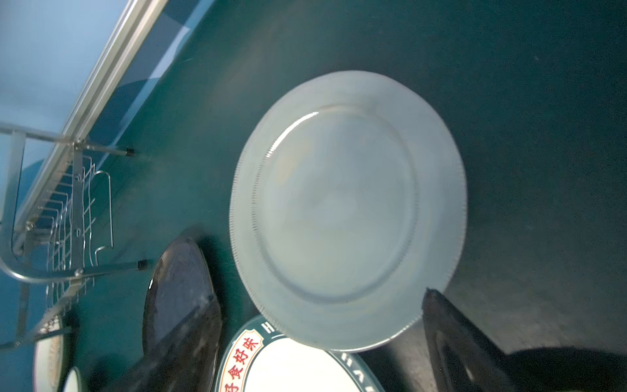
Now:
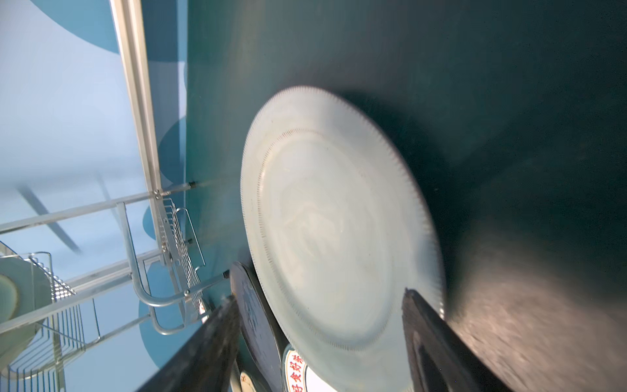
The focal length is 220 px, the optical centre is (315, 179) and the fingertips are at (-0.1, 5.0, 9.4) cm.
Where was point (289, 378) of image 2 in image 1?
[225, 376]
